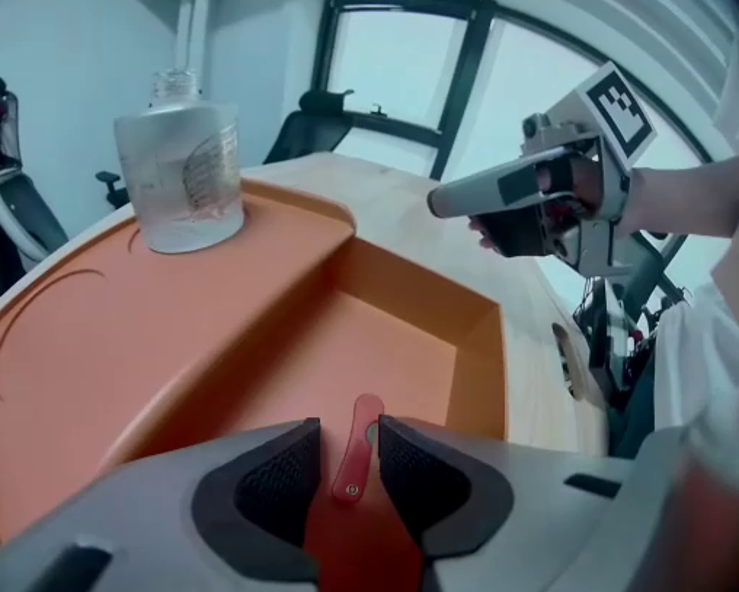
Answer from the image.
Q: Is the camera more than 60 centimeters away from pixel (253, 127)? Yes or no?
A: yes
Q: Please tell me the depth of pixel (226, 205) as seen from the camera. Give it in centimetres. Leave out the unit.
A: 10.1
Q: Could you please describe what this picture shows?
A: A gripper's dark jaws are around a slim red object above an orange tray on a pale table, with a clear container on the tray, a hand holding another gripper device on the right, and office chairs and windows in the background.
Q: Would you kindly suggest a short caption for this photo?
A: A gripper with a slim red object over an orange tray.
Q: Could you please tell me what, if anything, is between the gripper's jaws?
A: A slim red object, which looks like a folded pocket knife, is between the jaws.
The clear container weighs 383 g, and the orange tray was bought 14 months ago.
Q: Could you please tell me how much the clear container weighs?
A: The clear container weighs 383 g.
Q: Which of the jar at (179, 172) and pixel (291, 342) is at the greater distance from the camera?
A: pixel (291, 342)
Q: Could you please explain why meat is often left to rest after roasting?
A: Resting lets the juices settle back through the meat, so less is lost when it is sliced.
